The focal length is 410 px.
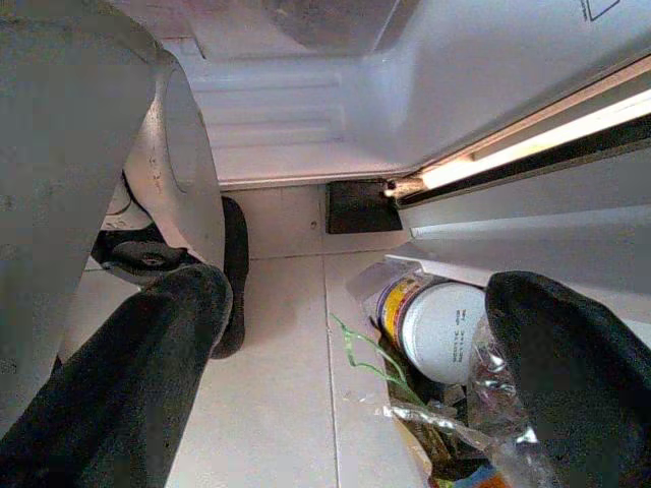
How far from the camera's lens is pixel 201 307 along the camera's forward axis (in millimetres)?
87

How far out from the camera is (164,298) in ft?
0.253

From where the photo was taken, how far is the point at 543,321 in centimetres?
8.1

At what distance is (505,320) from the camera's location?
0.096m

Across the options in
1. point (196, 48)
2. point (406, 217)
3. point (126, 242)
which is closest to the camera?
point (126, 242)

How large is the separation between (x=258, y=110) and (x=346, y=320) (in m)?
0.339

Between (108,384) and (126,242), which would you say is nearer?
(108,384)

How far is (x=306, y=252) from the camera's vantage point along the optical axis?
0.642 m

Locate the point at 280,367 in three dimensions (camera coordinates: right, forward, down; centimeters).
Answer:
(-6.9, 62.2, 19.4)

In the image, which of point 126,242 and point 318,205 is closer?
point 126,242

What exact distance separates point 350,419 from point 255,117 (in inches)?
18.20

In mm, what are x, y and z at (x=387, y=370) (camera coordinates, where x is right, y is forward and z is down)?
(89, 599, 192)

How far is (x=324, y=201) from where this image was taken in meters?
0.639

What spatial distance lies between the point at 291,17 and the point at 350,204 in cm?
29.3

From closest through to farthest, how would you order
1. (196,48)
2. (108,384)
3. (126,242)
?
(108,384)
(126,242)
(196,48)

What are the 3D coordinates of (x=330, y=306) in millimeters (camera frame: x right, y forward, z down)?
(7, 646, 106)

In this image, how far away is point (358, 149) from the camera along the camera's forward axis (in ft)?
1.947

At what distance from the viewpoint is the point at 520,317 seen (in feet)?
0.294

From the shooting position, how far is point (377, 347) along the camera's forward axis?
61.7 centimetres

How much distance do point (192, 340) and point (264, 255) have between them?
0.562 m

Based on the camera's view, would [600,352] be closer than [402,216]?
Yes
